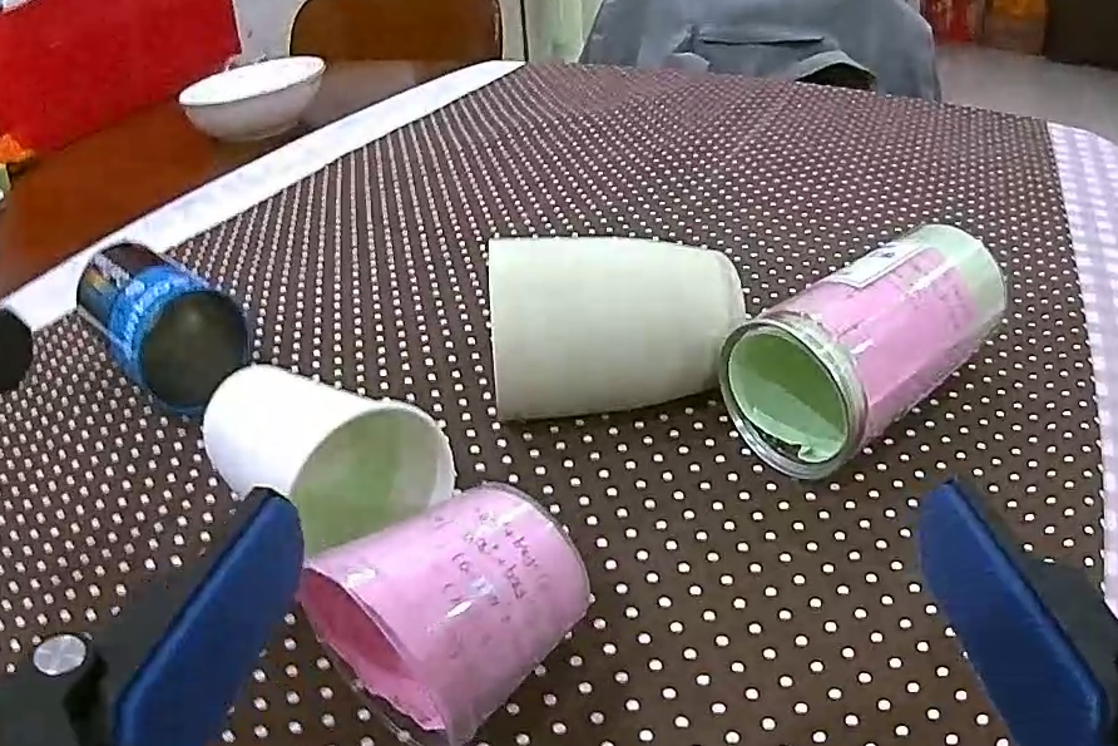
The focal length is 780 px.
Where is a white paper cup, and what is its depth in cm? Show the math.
Pixel: (602, 327)
Endpoints: (614, 239), (621, 409)
Span in the image = √((621 − 614)² + (409 − 239)²) = 170 px
True span ≈ 7.0 cm
Depth = focal length × true span ÷ span in the image = 780 × 7.0 ÷ 170 = 32.1 cm
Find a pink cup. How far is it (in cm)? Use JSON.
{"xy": [441, 609], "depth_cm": 17.5}
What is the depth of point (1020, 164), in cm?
58.4
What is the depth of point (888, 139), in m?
0.643
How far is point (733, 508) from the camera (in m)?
0.283
